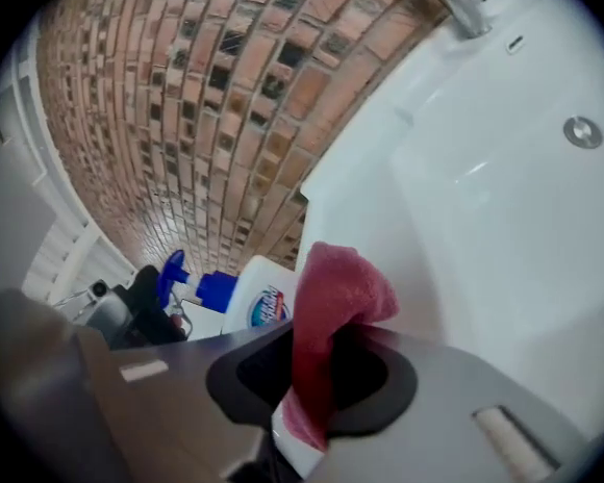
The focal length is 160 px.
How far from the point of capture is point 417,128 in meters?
0.15

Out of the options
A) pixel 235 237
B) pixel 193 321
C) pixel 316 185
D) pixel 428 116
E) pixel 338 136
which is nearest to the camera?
pixel 428 116

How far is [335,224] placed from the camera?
0.27 meters

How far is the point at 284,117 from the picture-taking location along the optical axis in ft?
0.93

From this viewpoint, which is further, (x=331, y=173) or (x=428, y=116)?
(x=331, y=173)

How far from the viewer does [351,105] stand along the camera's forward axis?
244 millimetres

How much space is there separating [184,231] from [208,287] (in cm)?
82.6

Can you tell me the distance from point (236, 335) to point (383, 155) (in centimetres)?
27.8

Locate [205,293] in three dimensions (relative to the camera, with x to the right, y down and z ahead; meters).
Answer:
(-0.067, 0.035, 0.098)

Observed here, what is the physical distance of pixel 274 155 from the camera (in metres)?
0.36

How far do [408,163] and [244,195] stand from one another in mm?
451

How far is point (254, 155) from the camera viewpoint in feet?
1.20

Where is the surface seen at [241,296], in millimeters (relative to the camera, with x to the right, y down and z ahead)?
(-41, 36, 99)

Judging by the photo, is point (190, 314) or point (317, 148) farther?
point (190, 314)

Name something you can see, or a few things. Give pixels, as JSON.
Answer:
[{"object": "white plastic soap dispenser bottle", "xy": [256, 283]}]

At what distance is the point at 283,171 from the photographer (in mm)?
394

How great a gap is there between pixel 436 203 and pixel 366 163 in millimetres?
164

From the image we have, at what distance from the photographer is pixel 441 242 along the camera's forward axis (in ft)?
0.35
